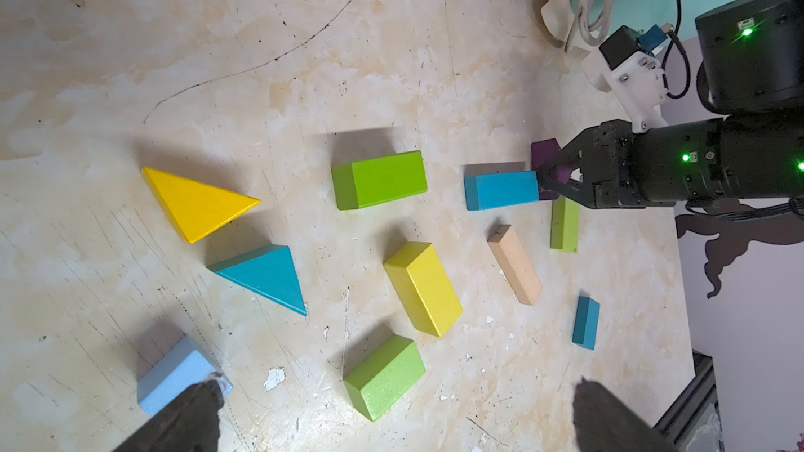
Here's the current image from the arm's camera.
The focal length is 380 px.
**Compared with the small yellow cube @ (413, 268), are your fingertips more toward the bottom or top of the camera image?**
bottom

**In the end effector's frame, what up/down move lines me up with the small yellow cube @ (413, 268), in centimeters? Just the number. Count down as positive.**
7.6

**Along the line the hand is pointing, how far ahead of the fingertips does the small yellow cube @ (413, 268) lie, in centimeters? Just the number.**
15.2

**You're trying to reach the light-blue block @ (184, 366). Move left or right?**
left

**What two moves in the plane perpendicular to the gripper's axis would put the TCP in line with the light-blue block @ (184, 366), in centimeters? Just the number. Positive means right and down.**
[-9.8, 6.3]

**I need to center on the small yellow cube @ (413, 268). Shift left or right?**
right

